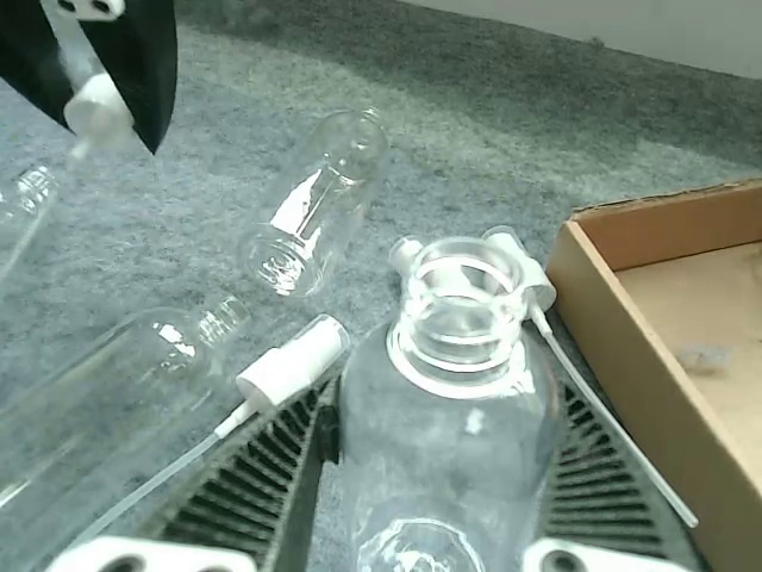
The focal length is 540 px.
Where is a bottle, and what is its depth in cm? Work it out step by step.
Pixel: (450, 404)
Edges: (339, 405), (560, 405)
Span in pixels = 560 - 339 = 221 px
Physical span ≈ 4.6 cm
Distance from the camera = focal length × physical span / span in pixels = 540 × 4.6 / 221 = 11.2 cm
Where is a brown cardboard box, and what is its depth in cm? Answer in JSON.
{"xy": [657, 277], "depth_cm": 24.7}
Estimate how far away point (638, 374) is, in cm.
18.4
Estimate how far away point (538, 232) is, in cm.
26.4
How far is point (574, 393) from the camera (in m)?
0.113
